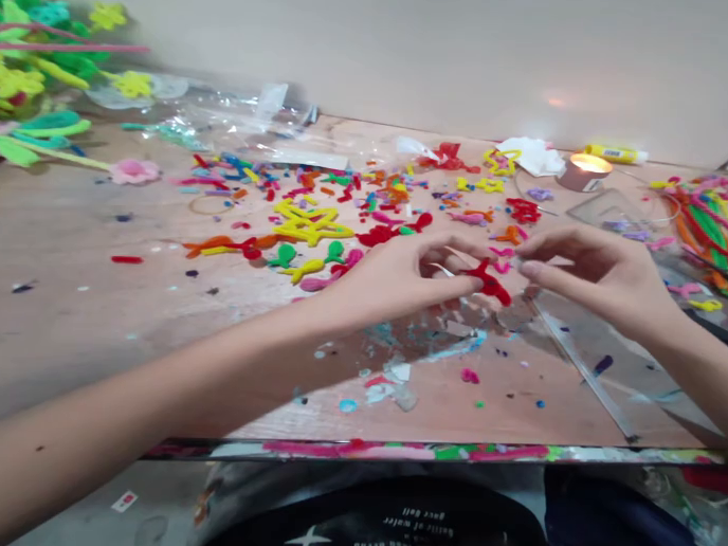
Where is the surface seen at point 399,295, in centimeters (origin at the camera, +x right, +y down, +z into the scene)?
(2.1, 1.7, 19.1)

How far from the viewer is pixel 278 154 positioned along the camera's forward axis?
450 millimetres

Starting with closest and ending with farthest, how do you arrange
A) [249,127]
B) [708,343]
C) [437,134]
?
[708,343], [249,127], [437,134]

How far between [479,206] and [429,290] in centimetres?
26.4

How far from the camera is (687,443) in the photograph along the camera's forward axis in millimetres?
212

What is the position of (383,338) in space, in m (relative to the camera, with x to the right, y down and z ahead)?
(0.017, 0.069, 0.272)

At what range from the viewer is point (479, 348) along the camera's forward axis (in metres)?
0.264

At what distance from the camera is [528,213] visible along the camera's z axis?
1.273 feet

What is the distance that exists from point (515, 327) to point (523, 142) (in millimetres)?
412

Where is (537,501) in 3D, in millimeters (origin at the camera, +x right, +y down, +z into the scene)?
(226, 395, 415)

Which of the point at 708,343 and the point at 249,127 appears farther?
the point at 249,127

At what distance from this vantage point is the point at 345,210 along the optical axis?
387mm

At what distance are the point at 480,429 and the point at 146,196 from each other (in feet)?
1.381

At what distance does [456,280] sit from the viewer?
203 millimetres

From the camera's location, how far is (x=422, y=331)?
276 millimetres

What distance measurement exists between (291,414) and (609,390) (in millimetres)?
237

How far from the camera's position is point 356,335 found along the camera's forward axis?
0.272 m

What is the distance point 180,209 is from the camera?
37.8 centimetres

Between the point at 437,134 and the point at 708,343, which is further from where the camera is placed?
the point at 437,134

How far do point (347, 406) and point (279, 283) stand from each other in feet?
0.473

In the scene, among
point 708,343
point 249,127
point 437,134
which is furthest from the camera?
point 437,134

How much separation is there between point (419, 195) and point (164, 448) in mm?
371
